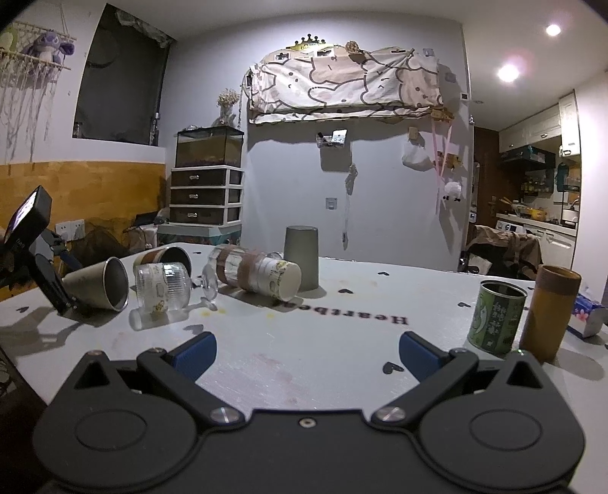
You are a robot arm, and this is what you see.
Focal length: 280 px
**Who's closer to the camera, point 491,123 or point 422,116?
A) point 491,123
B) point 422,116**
B

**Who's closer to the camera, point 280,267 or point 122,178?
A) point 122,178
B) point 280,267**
B

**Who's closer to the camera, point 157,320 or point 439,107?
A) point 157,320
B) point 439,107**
A

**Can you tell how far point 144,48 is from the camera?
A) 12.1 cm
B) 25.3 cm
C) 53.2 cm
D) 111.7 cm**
D

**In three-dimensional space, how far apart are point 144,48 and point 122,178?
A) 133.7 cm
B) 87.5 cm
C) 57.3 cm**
B

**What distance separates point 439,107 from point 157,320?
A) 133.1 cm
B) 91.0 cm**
A

